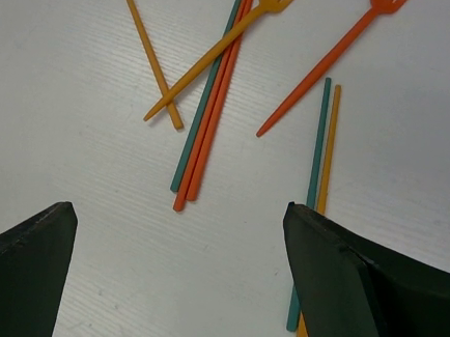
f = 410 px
**Question:** On a mirror-reversed display of this view, which side of the orange stick near <144, 37> would the yellow fork near <234, 30> show up on, left or right? Return JSON.
**Answer:** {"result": "left"}

**Question:** Picture this frame reflected across its vertical center line. On which side of the yellow fork near <234, 30>, right or left, does the orange fork near <346, 32> land? Return JSON.
**Answer:** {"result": "left"}

**Question:** A crop window is centered on the orange fork near <346, 32>. To re-center it on the orange stick near <144, 37>, which way should it slide, right or left? Return JSON.
**Answer:** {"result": "left"}

